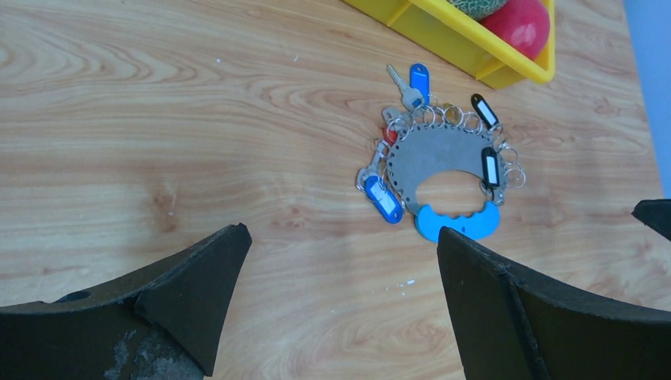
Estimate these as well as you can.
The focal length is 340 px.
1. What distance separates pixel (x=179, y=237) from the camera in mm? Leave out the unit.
225
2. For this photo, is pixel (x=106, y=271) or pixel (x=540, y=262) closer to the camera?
pixel (x=106, y=271)
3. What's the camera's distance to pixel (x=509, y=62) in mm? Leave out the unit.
338
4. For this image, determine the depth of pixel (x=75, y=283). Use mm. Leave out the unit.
196
